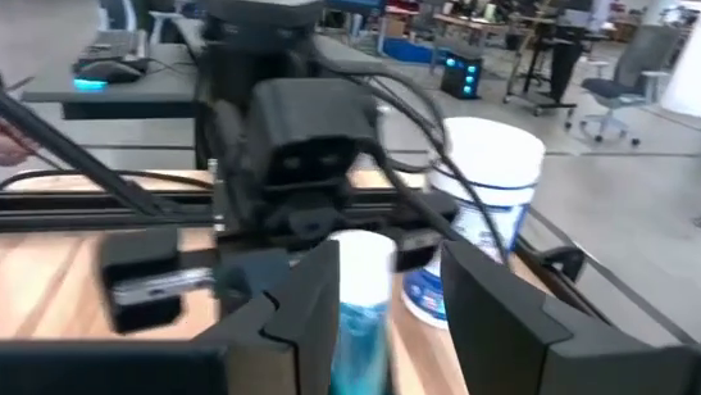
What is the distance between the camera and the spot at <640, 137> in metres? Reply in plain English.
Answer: Looks like 4.30 metres.
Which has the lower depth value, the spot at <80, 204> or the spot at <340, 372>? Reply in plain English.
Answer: It's the spot at <340, 372>.
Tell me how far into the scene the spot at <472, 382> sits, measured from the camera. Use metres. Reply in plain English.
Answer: Close to 0.09 metres.
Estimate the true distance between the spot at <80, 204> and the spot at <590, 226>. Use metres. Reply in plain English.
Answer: They're about 2.77 metres apart.
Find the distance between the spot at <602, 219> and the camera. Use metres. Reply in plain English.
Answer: I'd say 2.71 metres.
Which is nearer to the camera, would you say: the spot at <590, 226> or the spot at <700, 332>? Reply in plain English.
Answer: Pretty sure it's the spot at <700, 332>.
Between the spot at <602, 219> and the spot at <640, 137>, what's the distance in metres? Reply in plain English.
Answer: ~2.24 metres
